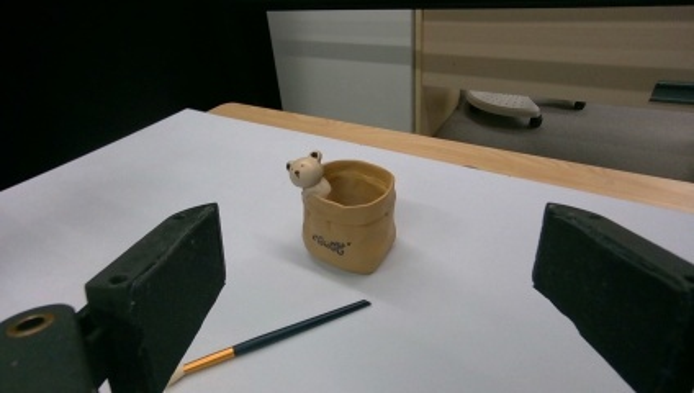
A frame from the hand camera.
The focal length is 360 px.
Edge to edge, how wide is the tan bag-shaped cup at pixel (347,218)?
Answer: approximately 7.4 cm
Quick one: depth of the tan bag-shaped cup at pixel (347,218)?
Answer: approximately 27.3 cm
